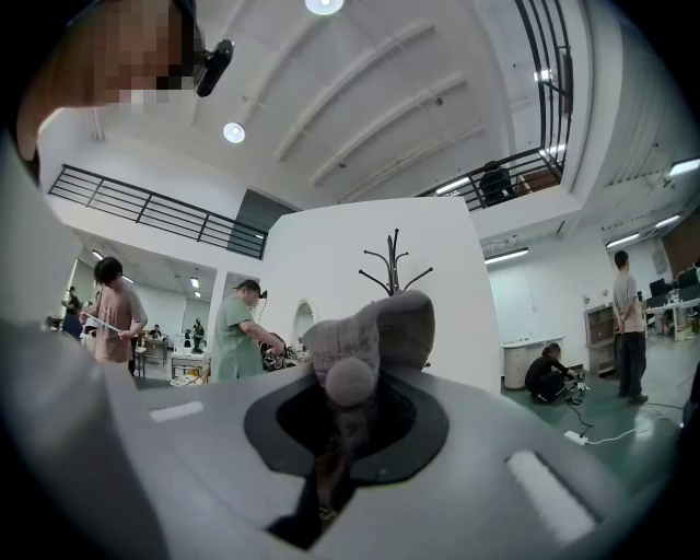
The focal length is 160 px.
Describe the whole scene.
A fisheye view shows a large, bright indoor workspace with white walls, a green floor and an upper level with black railings. A grey fabric item with a round ball on it is in front of the camera, with a white partition behind it. Several people are standing or crouching around the room among tables and equipment.

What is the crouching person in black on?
The green floor.

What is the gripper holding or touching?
It appears to be holding a soft grey fabric item with a round ball on it.

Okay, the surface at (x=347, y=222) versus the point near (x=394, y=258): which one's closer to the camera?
Weighing the surface at (x=347, y=222) against the point near (x=394, y=258) for camera distance, the nearer is the point near (x=394, y=258).

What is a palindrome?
A palindrome is a word or phrase that reads the same forwards and backwards.

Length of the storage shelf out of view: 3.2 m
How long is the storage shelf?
The storage shelf is 3.2 m long.

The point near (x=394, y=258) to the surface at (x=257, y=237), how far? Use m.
The distance from the point near (x=394, y=258) to the surface at (x=257, y=237) is 4.29 metres.

